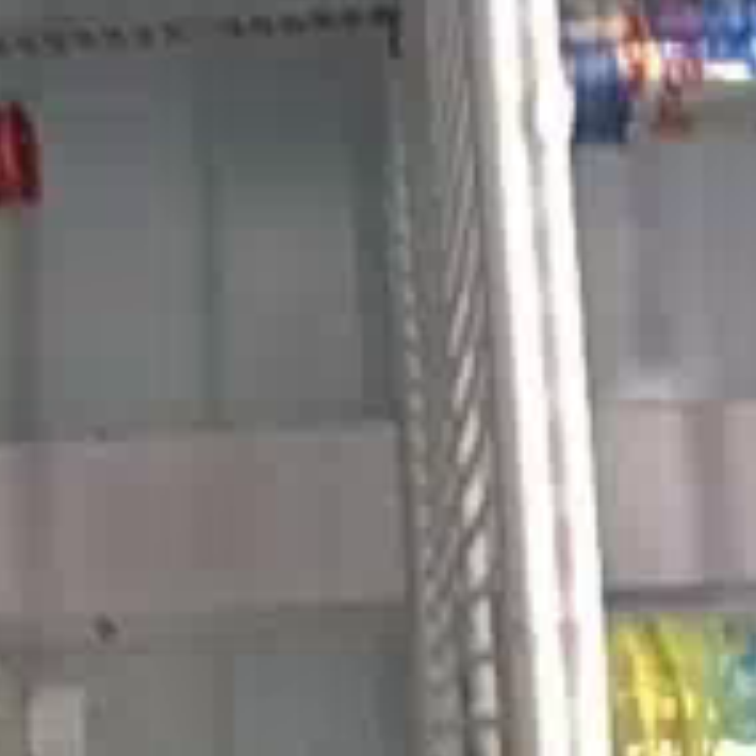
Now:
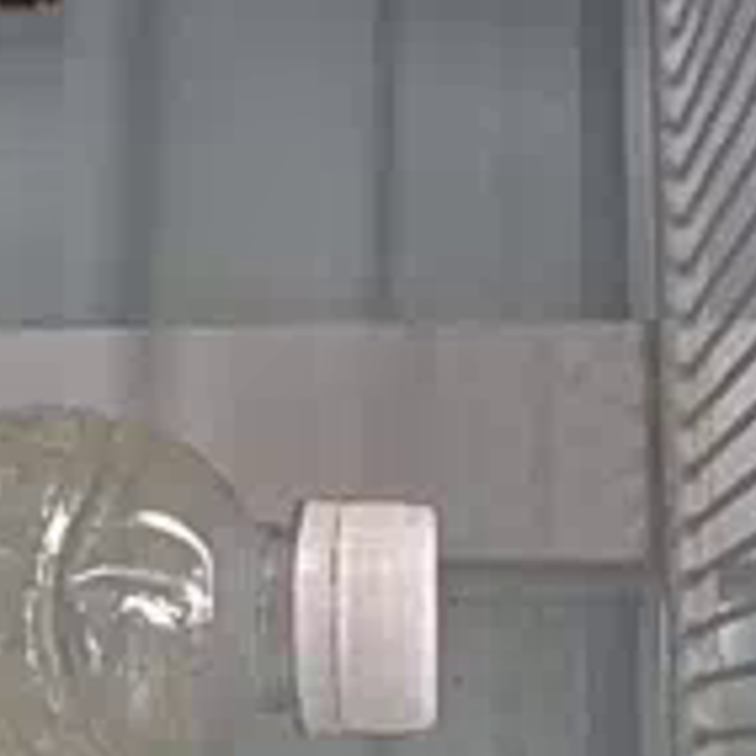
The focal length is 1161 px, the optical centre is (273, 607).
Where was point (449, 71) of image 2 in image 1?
[254, 232]
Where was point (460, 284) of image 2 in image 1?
[268, 396]
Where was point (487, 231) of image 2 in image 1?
[286, 354]
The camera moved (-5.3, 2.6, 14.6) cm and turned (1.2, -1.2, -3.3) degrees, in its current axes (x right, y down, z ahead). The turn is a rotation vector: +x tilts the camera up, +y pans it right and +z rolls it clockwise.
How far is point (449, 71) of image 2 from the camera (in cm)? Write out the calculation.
Same point in image 1: (254, 232)
Lens distortion: small
Corrected for the turn = (254, 232) rotated by (-1.2, 1.2, 3.3) degrees = (299, 259)
Disparity in y = 259 - 71 = 188 px
Pixels from centre = 259 - 607 = -348 px
Depth = (focal length * move down - pixels from centre * move ahead) / disparity = (1161 * 2.6 - (-348) * 14.6) / 188 = (3018.6 - (-5080.8)) / 188 = 8099.4 / 188 = 43.1 cm
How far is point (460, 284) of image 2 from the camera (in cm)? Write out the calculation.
Same point in image 1: (268, 396)
Lens distortion: small
Corrected for the turn = (268, 396) rotated by (-1.2, 1.2, 3.3) degrees = (304, 422)
Disparity in x = 304 - 460 = -156 px
Pixels from centre = 304 - 273 = 31 px
Depth = (focal length * move right - pixels from centre * move ahead) / disparity = (1161 * (-5.3) - 31 * 14.6) / (-156) = (-6153.3 - 452.6) / (-156) = -6605.9 / (-156) = 42.3 cm
